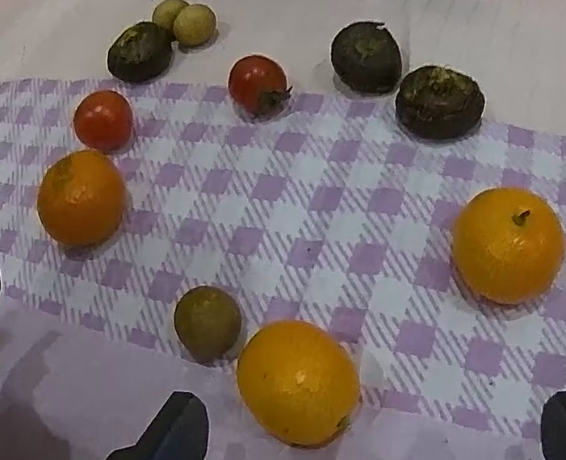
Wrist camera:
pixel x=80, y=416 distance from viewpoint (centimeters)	17.8
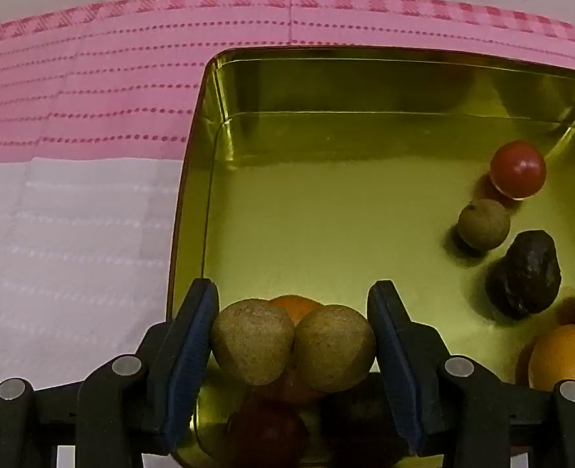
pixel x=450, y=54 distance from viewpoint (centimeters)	17.5
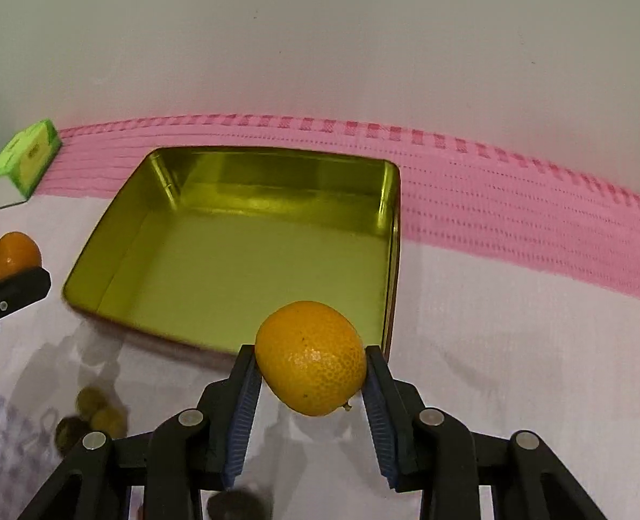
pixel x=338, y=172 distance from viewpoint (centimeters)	28.6
